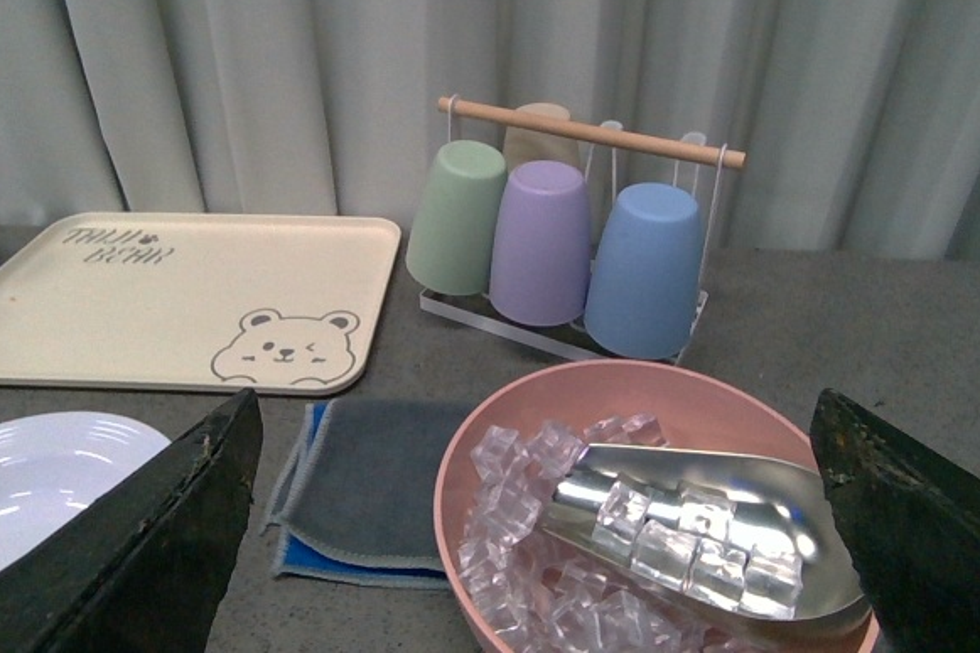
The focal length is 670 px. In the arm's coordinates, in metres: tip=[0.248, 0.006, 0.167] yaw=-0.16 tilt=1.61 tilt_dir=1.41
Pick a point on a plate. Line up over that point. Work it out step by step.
Plate: pixel (29, 503)
Going straight down, the gripper lands: below the image
Error right in the image ≈ -0.291 m
Error up in the image ≈ 0.217 m
Image right, in the arm's axes = (cos(yaw), sin(yaw)) = (cos(-0.16), sin(-0.16)) = (0.987, -0.159)
Image up, in the arm's axes = (-sin(yaw), cos(yaw)) = (0.159, 0.987)
Move = error right × image right + error up × image up = -0.291 × (0.987, -0.159) + 0.217 × (0.159, 0.987) = (-0.253, 0.260) m
Target = tip + move = (0.248, 0.006) + (-0.253, 0.260) = (-0.005, 0.266) m
Distance to move = √((-0.253)² + 0.260²) = 0.363 m
Lined up to begin with (within 0.02 m)? 0.363 ≥ 0.02, so no
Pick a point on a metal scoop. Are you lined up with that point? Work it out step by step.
Metal scoop: pixel (770, 493)
Going straight down, the gripper lands: below the image
Error right in the image ≈ 0.127 m
Error up in the image ≈ 0.147 m
Image right, in the arm's axes = (cos(yaw), sin(yaw)) = (cos(-0.16), sin(-0.16)) = (0.987, -0.159)
Image up, in the arm's axes = (-sin(yaw), cos(yaw)) = (0.159, 0.987)
Move = error right × image right + error up × image up = 0.127 × (0.987, -0.159) + 0.147 × (0.159, 0.987) = (0.149, 0.125) m
Target = tip + move = (0.248, 0.006) + (0.149, 0.125) = (0.397, 0.131) m
Distance to move = √(0.149² + 0.125²) = 0.194 m
Lined up (within 0.02 m)? 0.194 ≥ 0.02, so no
